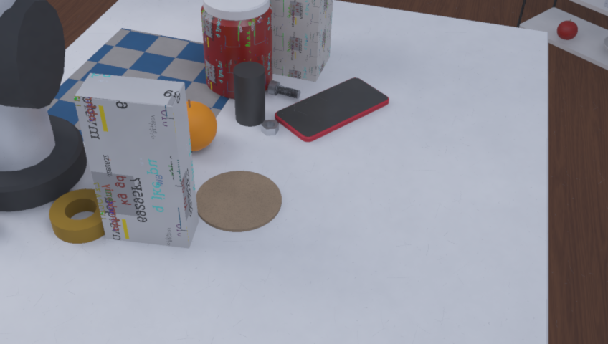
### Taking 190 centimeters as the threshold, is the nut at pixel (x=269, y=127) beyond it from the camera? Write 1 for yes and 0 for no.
0

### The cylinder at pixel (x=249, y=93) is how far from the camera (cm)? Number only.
81.6

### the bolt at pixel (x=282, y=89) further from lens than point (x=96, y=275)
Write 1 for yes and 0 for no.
1

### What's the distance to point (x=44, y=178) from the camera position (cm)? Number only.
71.3

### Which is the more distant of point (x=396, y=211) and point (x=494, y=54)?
point (x=494, y=54)

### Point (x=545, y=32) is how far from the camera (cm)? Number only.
105.4

